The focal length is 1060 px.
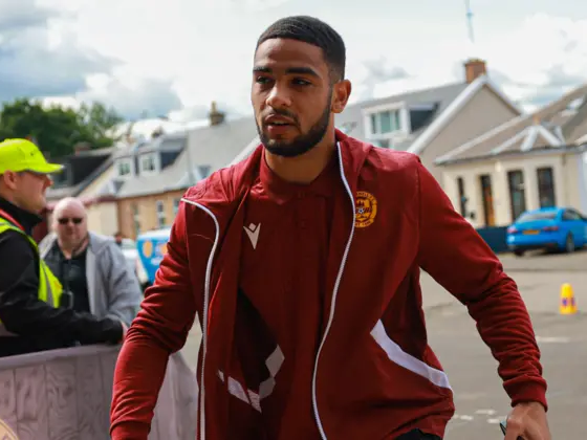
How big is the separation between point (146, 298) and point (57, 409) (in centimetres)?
234

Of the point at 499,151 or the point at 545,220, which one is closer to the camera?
the point at 545,220

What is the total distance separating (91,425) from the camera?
16.5 ft

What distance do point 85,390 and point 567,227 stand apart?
2984cm

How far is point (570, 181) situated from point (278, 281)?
1545 inches

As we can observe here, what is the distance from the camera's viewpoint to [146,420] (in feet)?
8.78

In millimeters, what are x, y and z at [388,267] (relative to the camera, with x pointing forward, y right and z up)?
(2601, 234, -118)

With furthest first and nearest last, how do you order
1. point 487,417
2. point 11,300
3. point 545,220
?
point 545,220 → point 487,417 → point 11,300

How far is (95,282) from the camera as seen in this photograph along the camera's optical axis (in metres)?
6.73

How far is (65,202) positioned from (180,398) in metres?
2.32

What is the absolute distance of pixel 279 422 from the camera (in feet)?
8.80

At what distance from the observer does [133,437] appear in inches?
104

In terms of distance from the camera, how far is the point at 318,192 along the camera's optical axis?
270 centimetres

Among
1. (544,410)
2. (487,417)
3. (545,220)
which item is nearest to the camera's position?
(544,410)

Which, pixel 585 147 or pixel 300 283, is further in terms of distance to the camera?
pixel 585 147

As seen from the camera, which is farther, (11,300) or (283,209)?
(11,300)

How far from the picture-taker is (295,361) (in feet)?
8.61

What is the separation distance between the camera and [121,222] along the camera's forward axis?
65632 millimetres

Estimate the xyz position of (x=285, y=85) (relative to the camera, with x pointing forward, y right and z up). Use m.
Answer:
(2.64, -0.02, 0.34)

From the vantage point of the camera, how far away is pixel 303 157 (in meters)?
2.71

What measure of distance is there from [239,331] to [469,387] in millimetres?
8137

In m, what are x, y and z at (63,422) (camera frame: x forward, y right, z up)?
(4.91, -1.07, -0.94)

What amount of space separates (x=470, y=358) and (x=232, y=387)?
10.4m
